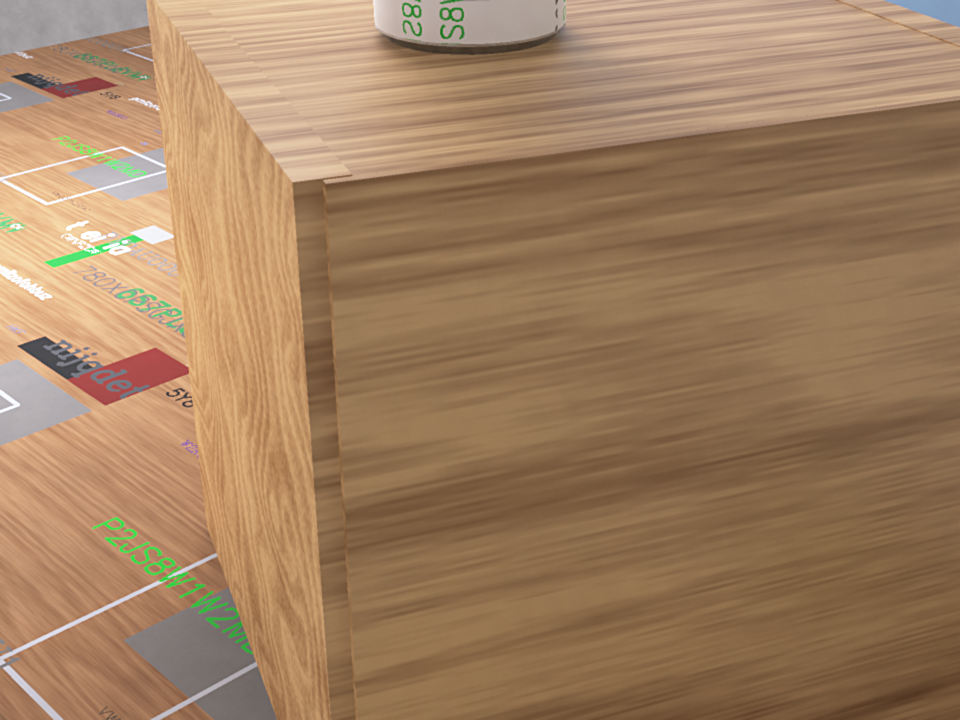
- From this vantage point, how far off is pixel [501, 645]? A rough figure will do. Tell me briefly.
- Close to 49 centimetres.
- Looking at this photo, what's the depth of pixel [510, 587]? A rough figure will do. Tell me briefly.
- 48 centimetres, roughly.
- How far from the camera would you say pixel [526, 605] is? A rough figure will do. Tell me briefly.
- The camera is 49 centimetres from pixel [526, 605].
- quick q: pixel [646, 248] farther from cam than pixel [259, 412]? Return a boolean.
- false
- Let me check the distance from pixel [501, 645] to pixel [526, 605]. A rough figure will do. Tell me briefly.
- Estimated: 2 centimetres.
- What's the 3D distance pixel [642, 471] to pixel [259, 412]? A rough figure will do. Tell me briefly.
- They're about 14 centimetres apart.
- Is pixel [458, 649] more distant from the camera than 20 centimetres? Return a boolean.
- true
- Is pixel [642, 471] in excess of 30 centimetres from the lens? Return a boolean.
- true
